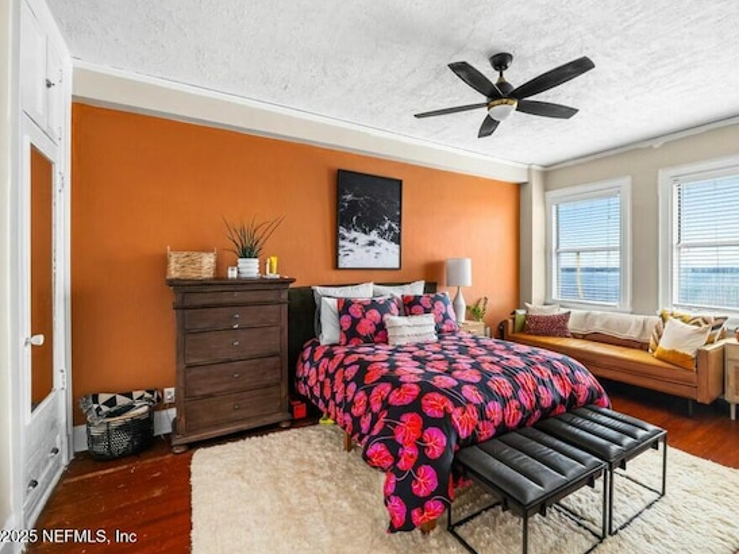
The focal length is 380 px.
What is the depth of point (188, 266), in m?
2.86
